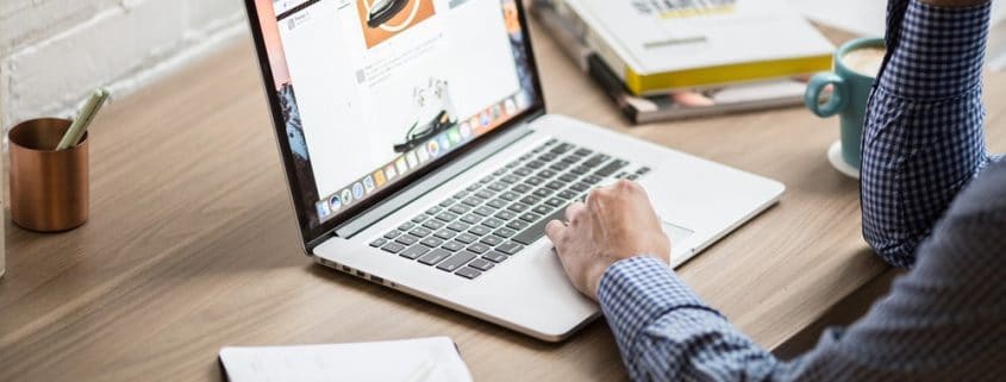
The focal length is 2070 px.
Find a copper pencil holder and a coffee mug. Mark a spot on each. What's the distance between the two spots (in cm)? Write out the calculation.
Copper pencil holder: pixel (48, 177), depth ≈ 179.4 cm
Coffee mug: pixel (848, 93), depth ≈ 191.1 cm
Difference across the image ≈ 71.7 cm
Depth difference = 191.1 - 179.4 = 11.7 cm
Total distance = √(difference across the image² + depth difference²) = √(71.7² + 11.7²) = 72.6 cm
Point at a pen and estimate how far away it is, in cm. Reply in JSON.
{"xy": [83, 119], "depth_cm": 177.1}
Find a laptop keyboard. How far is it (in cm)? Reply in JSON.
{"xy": [504, 211], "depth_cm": 184.5}
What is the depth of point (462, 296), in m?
1.71
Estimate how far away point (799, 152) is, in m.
1.98
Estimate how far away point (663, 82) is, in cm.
207.1
